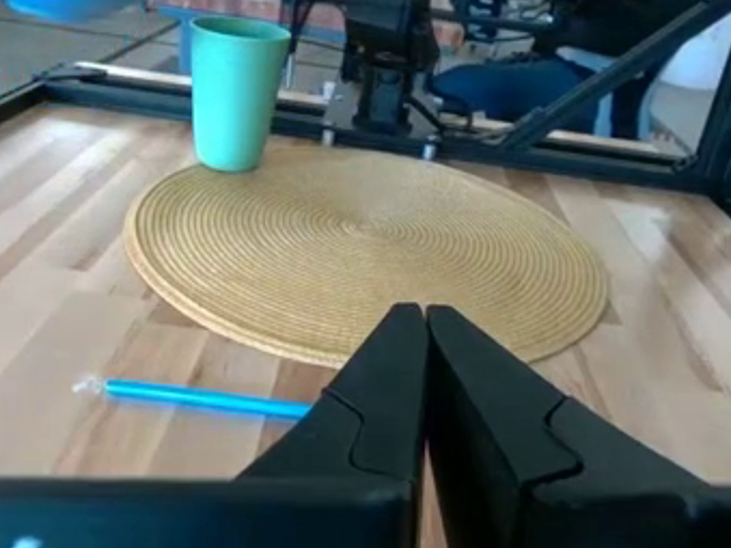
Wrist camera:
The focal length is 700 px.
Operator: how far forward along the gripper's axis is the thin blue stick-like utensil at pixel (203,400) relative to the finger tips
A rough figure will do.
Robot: 20 cm
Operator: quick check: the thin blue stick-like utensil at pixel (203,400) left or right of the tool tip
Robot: left
